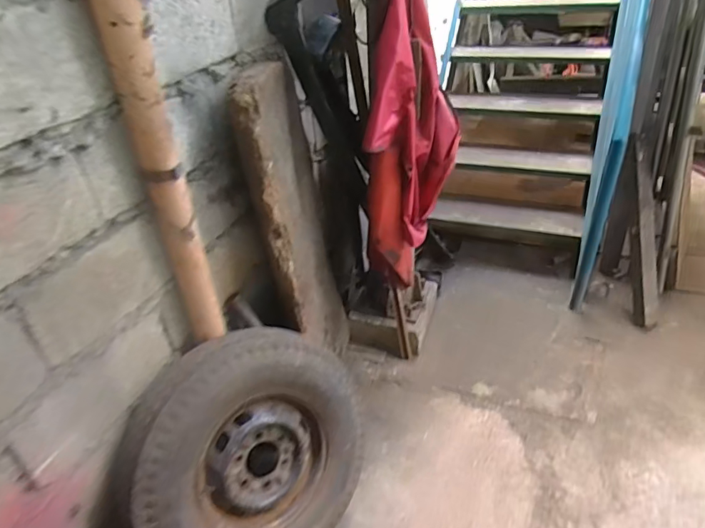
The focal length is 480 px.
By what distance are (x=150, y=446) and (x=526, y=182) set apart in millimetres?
2360

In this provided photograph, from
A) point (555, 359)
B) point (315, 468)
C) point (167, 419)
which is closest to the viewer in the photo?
point (167, 419)

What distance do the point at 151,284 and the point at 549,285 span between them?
5.687ft

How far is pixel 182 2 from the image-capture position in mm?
1085

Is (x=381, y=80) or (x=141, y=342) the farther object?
(x=381, y=80)

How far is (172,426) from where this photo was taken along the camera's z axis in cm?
104.9

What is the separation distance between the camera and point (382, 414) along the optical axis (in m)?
1.831

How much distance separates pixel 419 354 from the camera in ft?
6.195

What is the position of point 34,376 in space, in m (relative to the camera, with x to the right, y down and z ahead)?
(-0.594, 0.210, 0.893)

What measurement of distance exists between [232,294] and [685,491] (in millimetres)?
1441

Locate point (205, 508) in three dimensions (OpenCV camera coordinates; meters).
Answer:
(-0.344, 0.574, 1.121)

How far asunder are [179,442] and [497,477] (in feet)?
3.168

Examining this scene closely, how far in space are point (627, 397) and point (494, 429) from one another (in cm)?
48.0

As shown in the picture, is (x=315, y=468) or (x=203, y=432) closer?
(x=203, y=432)

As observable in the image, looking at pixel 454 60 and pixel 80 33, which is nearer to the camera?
pixel 80 33

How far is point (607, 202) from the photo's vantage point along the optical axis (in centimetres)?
177.7

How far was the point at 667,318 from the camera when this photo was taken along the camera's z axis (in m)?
1.902

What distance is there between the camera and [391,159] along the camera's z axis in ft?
4.630

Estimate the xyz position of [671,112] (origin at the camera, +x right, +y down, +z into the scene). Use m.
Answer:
(1.184, -0.563, 1.774)

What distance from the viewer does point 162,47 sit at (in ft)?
3.442

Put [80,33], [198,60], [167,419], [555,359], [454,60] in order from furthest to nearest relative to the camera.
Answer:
[454,60] → [555,359] → [198,60] → [167,419] → [80,33]

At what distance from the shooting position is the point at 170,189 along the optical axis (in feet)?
3.357

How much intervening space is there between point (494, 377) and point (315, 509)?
2.789ft
